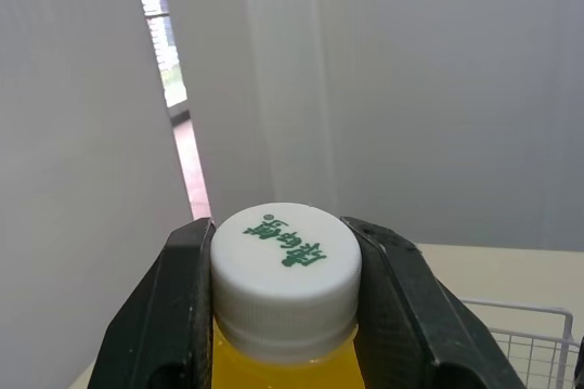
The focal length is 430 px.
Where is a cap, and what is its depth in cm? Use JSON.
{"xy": [286, 260], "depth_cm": 8.1}
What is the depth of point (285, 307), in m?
0.074
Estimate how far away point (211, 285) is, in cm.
8.5
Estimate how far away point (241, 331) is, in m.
0.081
